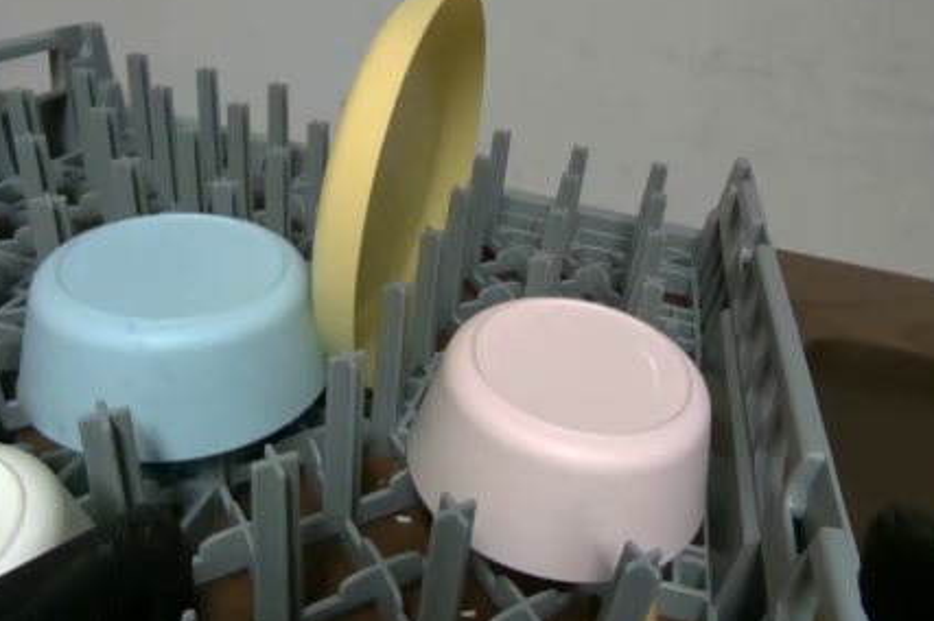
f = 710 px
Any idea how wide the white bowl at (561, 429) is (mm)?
approx. 103 mm
